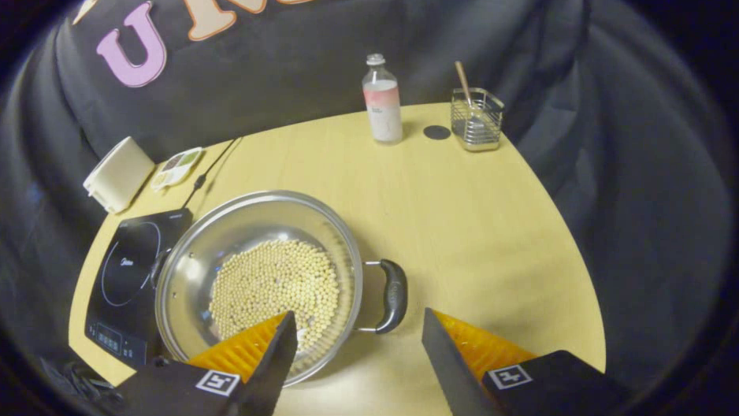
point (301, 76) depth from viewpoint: 0.48m
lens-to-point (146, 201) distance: 0.48m
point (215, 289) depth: 0.29m
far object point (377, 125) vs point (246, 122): Point (246, 122)
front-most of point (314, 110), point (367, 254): Point (367, 254)
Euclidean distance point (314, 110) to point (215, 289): 0.49m
